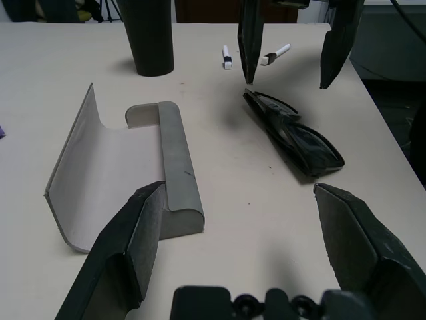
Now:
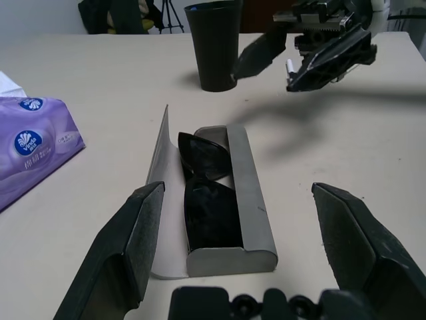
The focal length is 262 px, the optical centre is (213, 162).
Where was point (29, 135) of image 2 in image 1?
out of view
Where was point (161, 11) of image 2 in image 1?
[99, 3]
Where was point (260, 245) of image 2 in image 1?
[186, 204]
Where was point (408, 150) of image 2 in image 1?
[325, 119]
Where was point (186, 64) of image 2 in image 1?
[123, 52]
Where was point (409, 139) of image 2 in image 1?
[327, 111]
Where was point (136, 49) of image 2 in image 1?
[68, 37]
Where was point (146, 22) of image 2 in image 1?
[83, 13]
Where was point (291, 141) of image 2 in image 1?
[224, 117]
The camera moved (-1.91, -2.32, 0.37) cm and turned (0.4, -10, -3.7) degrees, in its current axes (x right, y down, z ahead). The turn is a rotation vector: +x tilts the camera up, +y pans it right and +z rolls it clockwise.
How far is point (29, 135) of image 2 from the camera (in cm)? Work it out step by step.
In image 1: out of view, so can't triangulate
Depth by eye ≈ 24.8 cm
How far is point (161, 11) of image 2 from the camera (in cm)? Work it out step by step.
In image 1: (99, 3)
Lens distortion: small
With the camera's turn undone = (99, 3) rotated by (-0.4, 10, 3.7) degrees = (160, 9)
Disparity in y = 9 − 11 = -2 px, too small to triangulate
Depth by eye ≈ 221.5 cm
